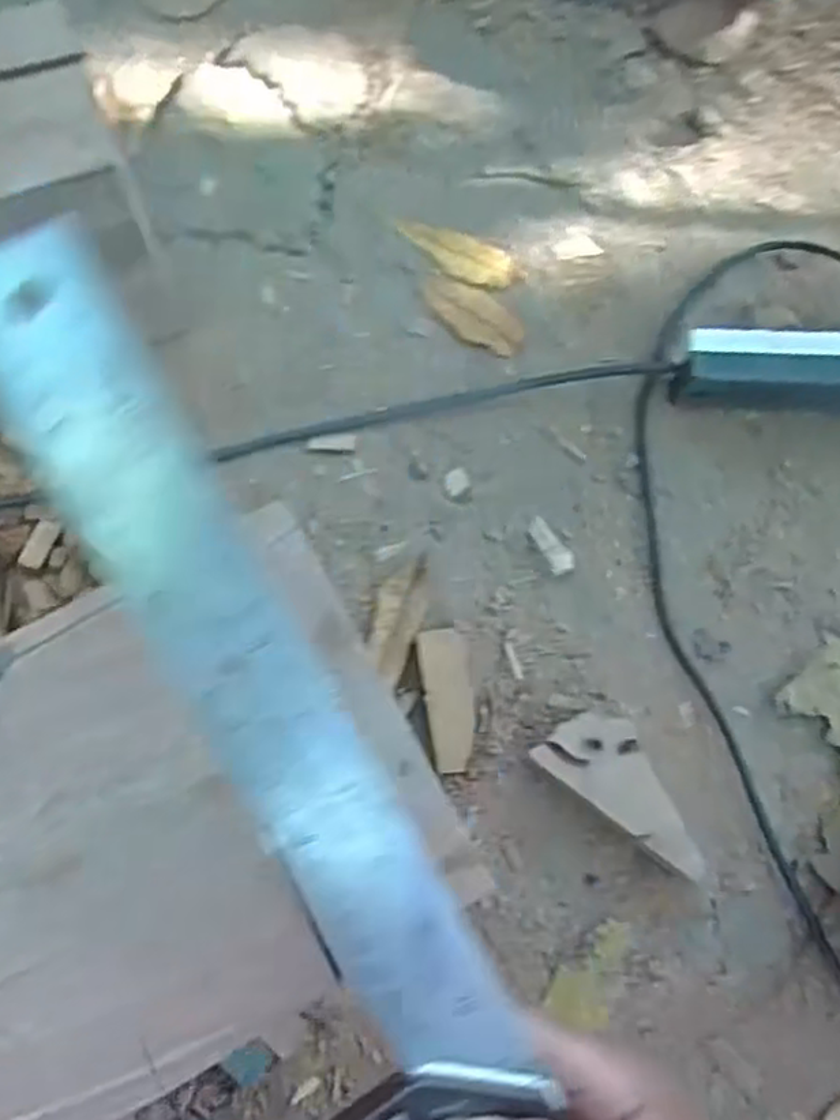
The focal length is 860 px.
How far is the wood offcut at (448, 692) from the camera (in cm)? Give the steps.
Opposite edges: (438, 628), (459, 774)
Physical size: about 9.8 cm
Apparent size = sqrt((459 - 438)^2 + (774 - 628)^2) = 148 px
Depth = focal length * physical size / apparent size = 860 * 9.8 / 148 = 56.9 cm
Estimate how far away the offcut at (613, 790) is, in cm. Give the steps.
Opposite edges: (538, 743), (706, 873)
Physical size: about 13.6 cm
Apparent size = sqrt((706 - 538)^2 + (873 - 743)^2) = 212 px
Depth = focal length * physical size / apparent size = 860 * 13.6 / 212 = 55.2 cm
